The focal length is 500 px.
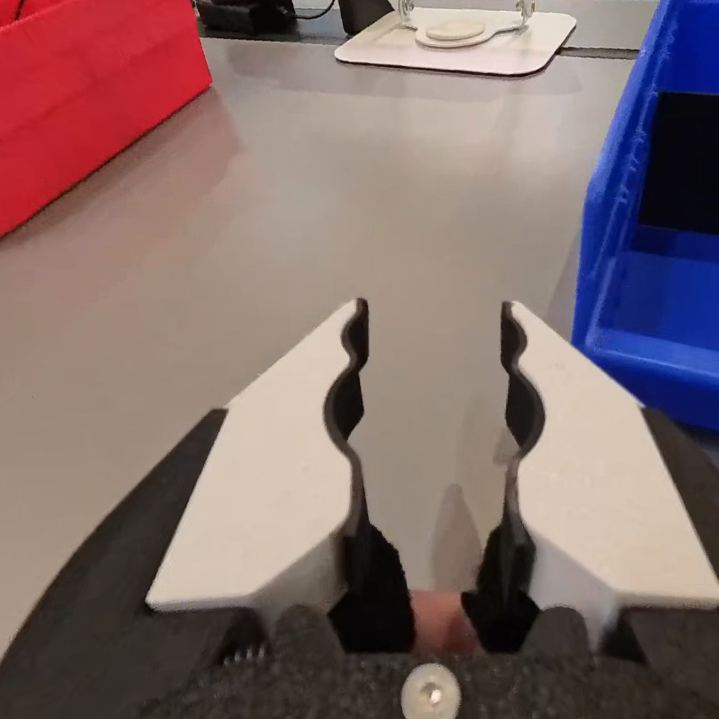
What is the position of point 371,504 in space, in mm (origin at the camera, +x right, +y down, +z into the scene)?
(7, 57, 196)

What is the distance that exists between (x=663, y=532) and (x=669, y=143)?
23.7cm

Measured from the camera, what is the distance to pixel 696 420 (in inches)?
6.16

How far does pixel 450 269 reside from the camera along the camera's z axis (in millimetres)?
277

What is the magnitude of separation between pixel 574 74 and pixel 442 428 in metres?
0.382

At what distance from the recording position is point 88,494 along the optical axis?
230 mm

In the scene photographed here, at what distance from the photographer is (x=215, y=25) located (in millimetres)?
655

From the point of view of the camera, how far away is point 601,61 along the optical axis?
42.5 centimetres

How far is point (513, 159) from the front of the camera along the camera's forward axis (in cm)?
34.1

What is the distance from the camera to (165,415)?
0.250 metres

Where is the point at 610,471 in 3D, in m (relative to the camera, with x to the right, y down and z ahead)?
(0.041, 0.018, 0.074)

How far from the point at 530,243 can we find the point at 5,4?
57.6 centimetres

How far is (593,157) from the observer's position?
0.324m

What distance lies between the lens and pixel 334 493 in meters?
0.078

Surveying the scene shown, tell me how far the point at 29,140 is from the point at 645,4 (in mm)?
603

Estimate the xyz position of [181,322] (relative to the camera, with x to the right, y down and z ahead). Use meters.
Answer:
(-0.093, -0.020, 0.293)
